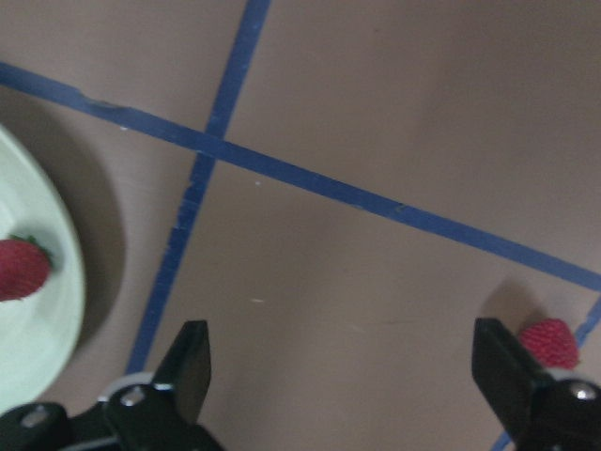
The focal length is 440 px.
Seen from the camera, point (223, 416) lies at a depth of 26.9 centimeters.
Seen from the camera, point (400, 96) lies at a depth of 20.8 centimeters.
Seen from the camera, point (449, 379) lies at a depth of 26.7 centimeters.
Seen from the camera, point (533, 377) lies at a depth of 10.8 centimeters.
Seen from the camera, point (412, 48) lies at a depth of 20.1 centimeters.
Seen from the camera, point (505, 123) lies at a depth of 21.4 centimeters.
